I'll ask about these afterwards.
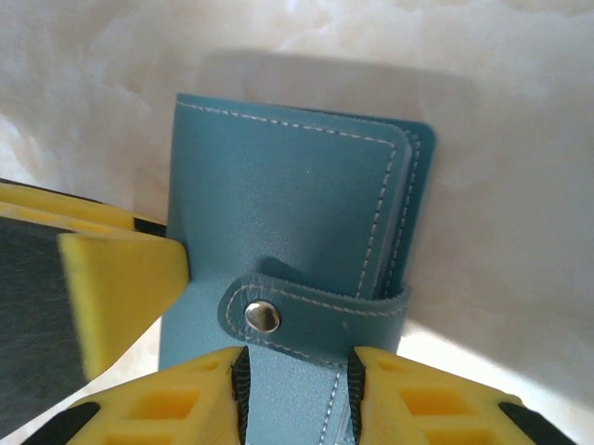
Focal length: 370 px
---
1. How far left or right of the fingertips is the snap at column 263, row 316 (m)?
0.010m to the left
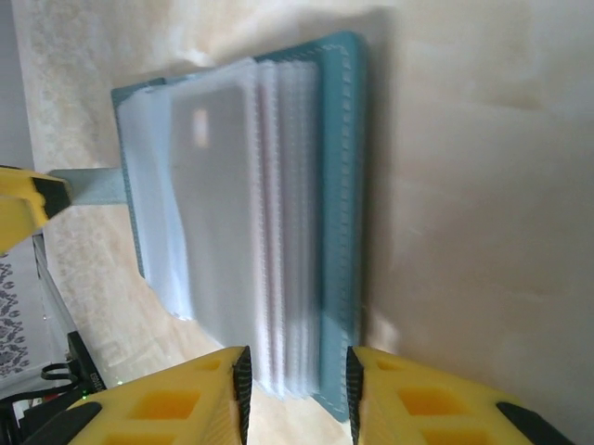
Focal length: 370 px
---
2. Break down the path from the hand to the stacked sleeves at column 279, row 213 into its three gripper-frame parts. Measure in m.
0.005m to the left, 0.035m up, 0.017m forward
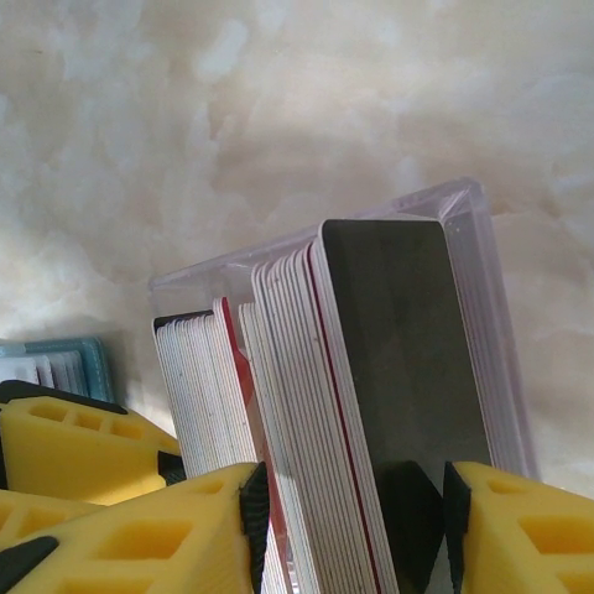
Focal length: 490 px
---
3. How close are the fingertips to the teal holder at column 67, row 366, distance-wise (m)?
0.166m
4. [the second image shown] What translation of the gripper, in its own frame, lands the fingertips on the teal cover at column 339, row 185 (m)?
0.010m to the right, 0.043m up, 0.016m forward
